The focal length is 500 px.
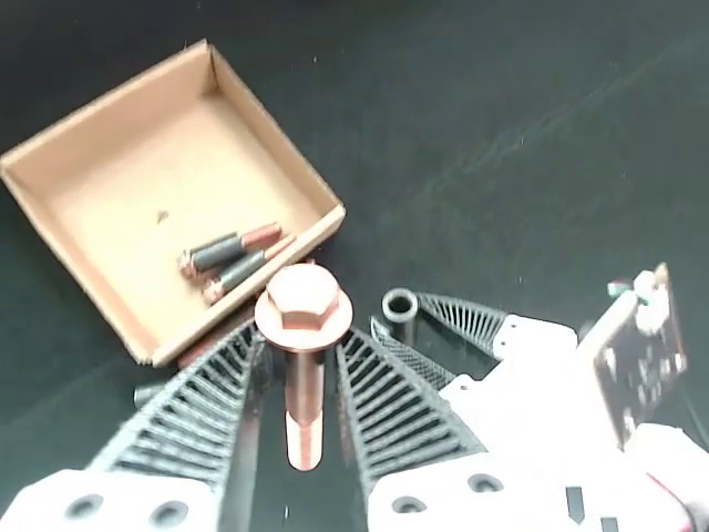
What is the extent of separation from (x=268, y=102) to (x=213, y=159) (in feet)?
0.22

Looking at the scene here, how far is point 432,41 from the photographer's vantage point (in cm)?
44.4

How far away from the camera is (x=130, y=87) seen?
1.099ft

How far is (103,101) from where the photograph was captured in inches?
13.09

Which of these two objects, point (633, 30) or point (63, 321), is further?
point (633, 30)

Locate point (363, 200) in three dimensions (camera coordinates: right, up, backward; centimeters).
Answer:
(1.5, 4.6, -38.7)

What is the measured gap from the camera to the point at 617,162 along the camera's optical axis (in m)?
0.44

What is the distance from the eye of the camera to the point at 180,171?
0.36 meters

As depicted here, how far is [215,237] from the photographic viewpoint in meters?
0.35

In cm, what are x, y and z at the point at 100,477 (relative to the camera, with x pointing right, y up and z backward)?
(-3.6, -3.3, -7.6)

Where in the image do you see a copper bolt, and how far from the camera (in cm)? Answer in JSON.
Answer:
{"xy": [301, 307], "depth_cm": 10.9}

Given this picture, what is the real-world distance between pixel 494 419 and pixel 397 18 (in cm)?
36.1

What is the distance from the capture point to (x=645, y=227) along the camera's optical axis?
0.43 meters

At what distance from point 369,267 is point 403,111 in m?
0.14

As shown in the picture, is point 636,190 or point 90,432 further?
point 636,190

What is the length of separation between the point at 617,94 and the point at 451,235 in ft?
0.74

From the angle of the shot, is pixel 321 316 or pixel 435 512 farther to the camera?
pixel 321 316

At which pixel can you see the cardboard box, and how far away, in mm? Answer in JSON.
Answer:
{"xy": [167, 166], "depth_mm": 357}

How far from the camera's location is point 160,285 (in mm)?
335
